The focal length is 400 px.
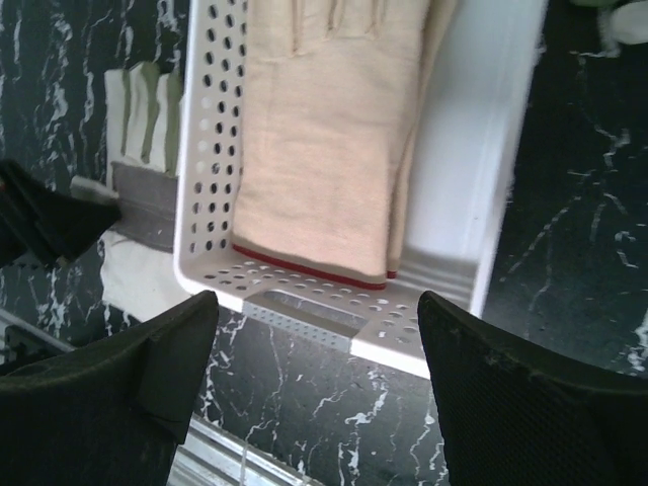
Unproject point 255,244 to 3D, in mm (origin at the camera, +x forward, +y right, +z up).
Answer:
(310, -54, 2)

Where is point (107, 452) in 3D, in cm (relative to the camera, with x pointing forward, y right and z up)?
(7.3, -4.0, -3.8)

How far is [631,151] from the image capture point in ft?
0.76

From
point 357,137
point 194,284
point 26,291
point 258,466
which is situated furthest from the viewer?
point 26,291

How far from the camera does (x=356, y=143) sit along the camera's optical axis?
259 millimetres

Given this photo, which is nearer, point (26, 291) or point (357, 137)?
point (357, 137)

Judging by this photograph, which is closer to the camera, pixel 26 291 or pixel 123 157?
pixel 123 157

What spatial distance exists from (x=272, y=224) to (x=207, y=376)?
0.19m

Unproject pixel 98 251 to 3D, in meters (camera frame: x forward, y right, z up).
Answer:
(0.453, -0.260, -0.005)

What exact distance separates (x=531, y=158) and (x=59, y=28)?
508 mm

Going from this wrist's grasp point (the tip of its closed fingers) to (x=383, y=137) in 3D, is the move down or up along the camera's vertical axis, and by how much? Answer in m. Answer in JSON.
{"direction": "up", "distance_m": 0.088}

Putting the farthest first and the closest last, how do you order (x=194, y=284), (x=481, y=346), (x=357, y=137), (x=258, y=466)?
1. (x=258, y=466)
2. (x=194, y=284)
3. (x=357, y=137)
4. (x=481, y=346)

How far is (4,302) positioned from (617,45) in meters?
0.73

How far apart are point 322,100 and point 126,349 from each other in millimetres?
224

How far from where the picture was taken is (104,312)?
460 millimetres

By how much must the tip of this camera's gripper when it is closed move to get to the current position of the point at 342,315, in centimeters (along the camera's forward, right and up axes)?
(12.7, 1.5, -2.8)

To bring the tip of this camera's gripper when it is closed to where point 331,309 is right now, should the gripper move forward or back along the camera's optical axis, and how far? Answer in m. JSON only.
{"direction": "forward", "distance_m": 0.133}

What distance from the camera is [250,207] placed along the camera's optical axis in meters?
0.31

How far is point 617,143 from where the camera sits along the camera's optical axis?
23.4 centimetres

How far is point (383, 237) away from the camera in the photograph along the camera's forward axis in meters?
0.26

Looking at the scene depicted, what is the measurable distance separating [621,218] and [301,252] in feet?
0.67

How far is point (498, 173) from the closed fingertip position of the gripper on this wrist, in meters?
0.11

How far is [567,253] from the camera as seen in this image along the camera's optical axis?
25.1 centimetres

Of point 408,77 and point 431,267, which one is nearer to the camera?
point 408,77

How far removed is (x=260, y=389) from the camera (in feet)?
1.22

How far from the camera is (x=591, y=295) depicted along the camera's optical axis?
0.25 metres

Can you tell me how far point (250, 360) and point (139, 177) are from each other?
218 mm
